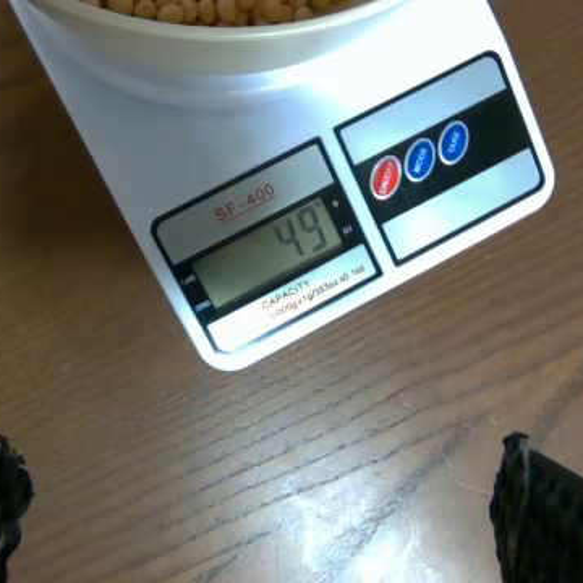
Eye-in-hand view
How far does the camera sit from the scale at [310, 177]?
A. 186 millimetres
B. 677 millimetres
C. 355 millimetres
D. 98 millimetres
A

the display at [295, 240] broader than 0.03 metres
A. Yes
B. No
B

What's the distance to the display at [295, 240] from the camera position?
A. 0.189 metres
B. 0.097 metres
A

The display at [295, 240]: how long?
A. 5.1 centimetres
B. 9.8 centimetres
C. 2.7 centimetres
A

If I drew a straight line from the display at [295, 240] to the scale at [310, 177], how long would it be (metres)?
0.023 metres

